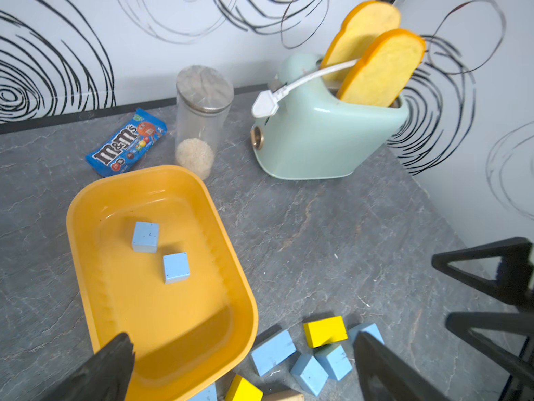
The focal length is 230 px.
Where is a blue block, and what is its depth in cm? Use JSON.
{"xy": [275, 348], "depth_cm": 30.6}
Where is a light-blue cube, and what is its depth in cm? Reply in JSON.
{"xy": [330, 355], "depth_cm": 30.8}
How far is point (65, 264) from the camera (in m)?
0.290
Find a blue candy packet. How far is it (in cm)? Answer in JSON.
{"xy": [127, 146], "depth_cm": 37.2}
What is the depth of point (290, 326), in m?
0.339
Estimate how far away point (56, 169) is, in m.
0.335
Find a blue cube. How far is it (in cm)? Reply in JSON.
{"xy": [174, 261], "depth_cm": 29.6}
